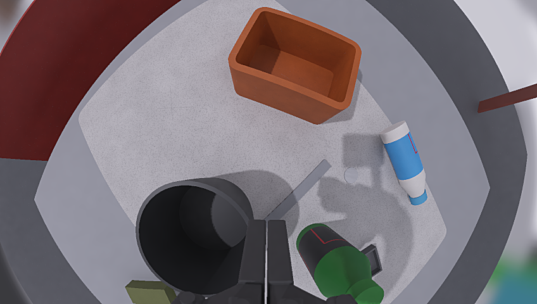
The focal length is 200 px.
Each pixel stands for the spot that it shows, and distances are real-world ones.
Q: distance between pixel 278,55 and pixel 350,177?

19.9 centimetres

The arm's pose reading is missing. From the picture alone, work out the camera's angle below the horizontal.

84 deg

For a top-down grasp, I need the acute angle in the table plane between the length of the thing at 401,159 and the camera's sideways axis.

62 deg

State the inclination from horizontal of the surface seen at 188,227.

0 deg

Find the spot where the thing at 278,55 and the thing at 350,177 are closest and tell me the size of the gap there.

7.1 centimetres

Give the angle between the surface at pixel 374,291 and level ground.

0 deg

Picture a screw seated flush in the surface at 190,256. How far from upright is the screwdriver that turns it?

87 deg

